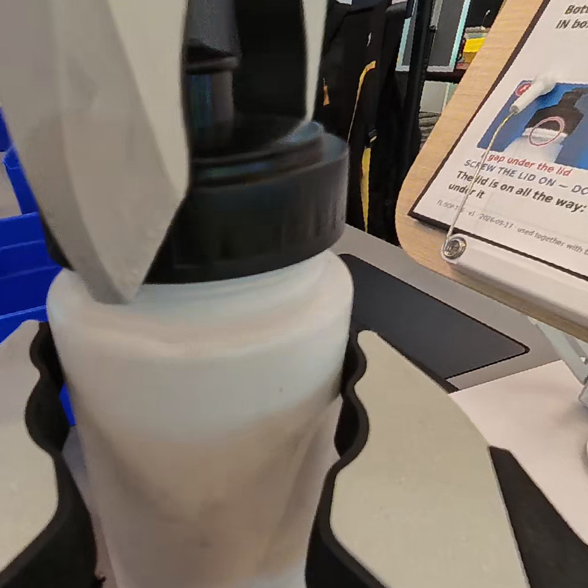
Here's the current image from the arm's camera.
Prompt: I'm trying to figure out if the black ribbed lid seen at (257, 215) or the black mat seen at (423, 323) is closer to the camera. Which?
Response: black ribbed lid

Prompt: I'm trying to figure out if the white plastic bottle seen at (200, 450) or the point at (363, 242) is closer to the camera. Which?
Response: white plastic bottle seen at (200, 450)

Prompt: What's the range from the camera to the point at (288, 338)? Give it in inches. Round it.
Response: 4

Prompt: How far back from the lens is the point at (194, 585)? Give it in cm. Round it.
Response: 11

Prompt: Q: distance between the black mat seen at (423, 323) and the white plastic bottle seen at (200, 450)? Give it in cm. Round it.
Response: 41

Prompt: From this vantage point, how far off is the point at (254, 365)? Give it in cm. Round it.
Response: 9

